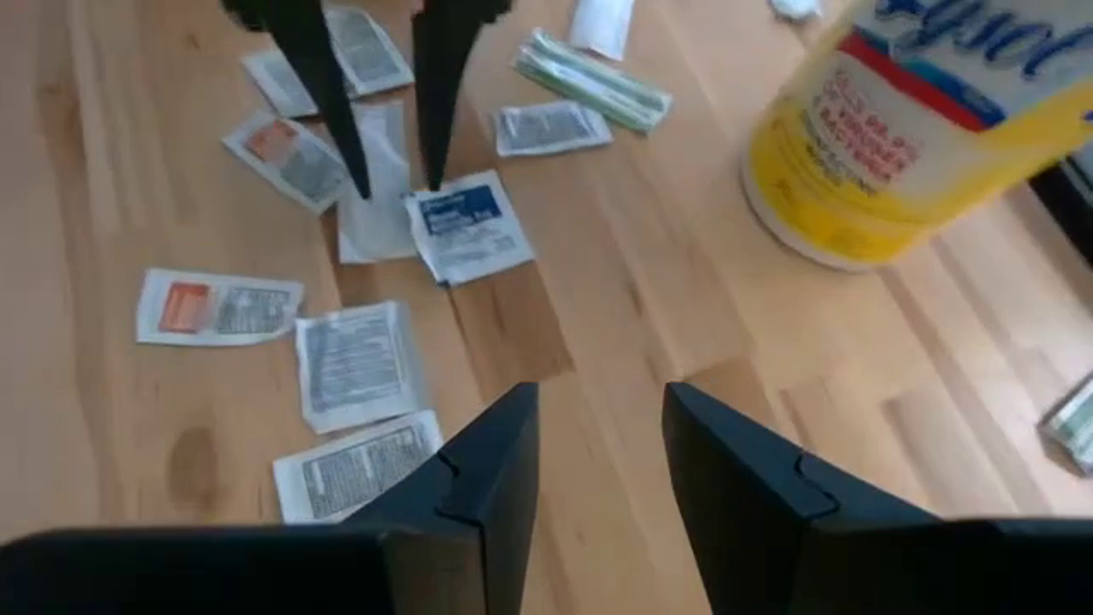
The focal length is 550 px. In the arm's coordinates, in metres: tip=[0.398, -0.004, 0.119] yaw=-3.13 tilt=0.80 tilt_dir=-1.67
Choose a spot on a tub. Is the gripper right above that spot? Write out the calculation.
Tub: at (904, 127)
Spot straight below the gripper: (544, 485)
Error right in the picture ≈ 0.126 m
Error up in the picture ≈ 0.122 m
Picture right, in the arm's axes = (cos(yaw), sin(yaw)) = (cos(-3.13), sin(-3.13)) = (-1.000, -0.012)
Picture up, in the arm's axes = (-sin(yaw), cos(yaw)) = (0.012, -1.000)
Move = error right × picture right + error up × picture up = 0.126 × (-1.000, -0.012) + 0.122 × (0.012, -1.000) = (-0.125, -0.124) m
Goal = tip + move = (0.398, -0.004) + (-0.125, -0.124) = (0.273, -0.128) m
Distance to move = √((-0.125)² + (-0.124)²) = 0.176 m
Lined up (within 0.02 m)? 0.176 ≥ 0.02, so no
